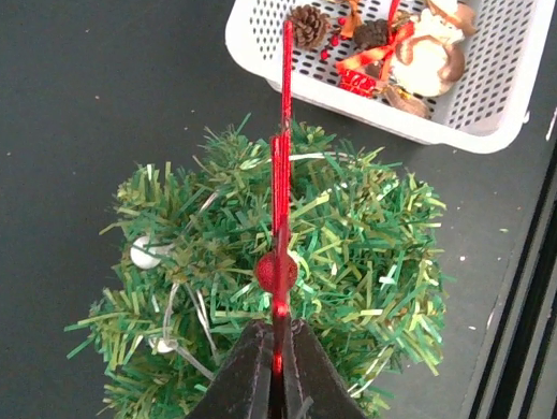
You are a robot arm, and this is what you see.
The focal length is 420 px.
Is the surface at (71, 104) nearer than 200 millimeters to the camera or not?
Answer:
no
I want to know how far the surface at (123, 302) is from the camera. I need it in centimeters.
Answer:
about 19.4 centimeters
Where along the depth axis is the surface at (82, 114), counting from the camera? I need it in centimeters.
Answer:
about 44.1 centimeters
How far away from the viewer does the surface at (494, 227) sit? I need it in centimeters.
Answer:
about 44.2 centimeters
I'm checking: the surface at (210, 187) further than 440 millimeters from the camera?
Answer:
no
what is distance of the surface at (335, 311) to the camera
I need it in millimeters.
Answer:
about 168 millimeters
